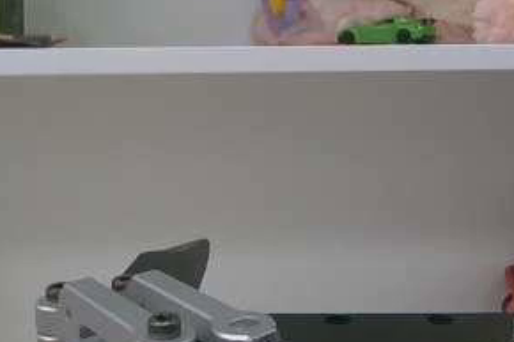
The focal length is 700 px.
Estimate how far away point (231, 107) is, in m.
0.720
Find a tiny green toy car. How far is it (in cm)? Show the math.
Location: (389, 31)
Edges: (342, 31), (435, 31)
Apparent span = 435 - 342 = 93 px
Real span ≈ 7.5 cm
Depth = focal length · real span / apparent span = 700 · 7.5 / 93 = 56.5 cm
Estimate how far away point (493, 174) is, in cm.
74.3
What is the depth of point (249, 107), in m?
0.721
